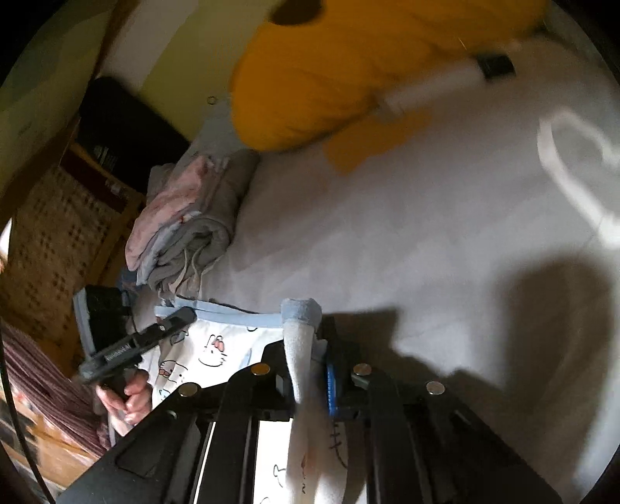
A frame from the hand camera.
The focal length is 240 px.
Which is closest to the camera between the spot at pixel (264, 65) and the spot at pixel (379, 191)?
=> Pretty sure it's the spot at pixel (379, 191).
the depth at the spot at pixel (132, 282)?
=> Estimated at 717 millimetres.
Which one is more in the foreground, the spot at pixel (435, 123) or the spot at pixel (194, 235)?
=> That's the spot at pixel (435, 123).
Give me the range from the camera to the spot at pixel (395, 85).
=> Estimated at 204 millimetres.
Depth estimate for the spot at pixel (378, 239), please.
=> About 149 millimetres.
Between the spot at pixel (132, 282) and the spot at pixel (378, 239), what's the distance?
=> Just about 921 millimetres.
